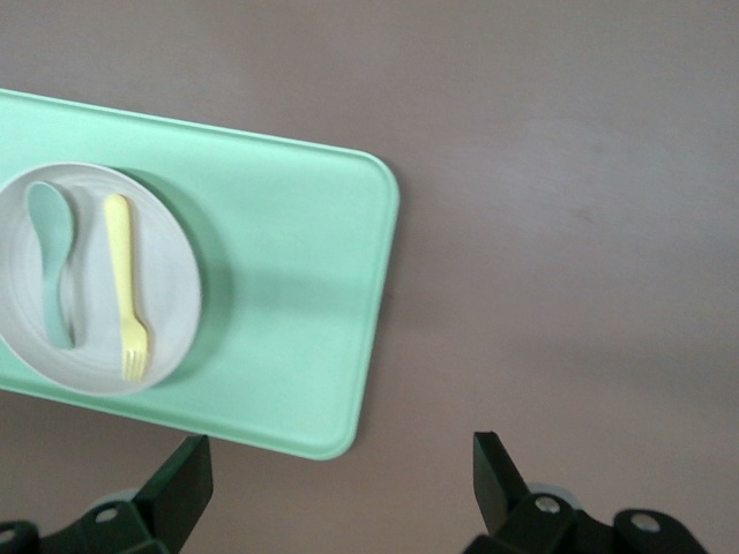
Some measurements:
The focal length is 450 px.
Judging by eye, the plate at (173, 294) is 14.9 inches from the camera.
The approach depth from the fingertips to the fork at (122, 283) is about 8.6 inches.
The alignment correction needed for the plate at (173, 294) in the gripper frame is 6.2 inches left and 0.8 inches up.
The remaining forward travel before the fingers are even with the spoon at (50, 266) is 8.4 inches.
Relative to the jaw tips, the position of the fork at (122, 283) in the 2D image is higher.
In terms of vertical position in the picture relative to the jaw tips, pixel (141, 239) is further up.
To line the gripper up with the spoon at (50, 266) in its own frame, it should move 10.0 inches left and 1.8 inches up.
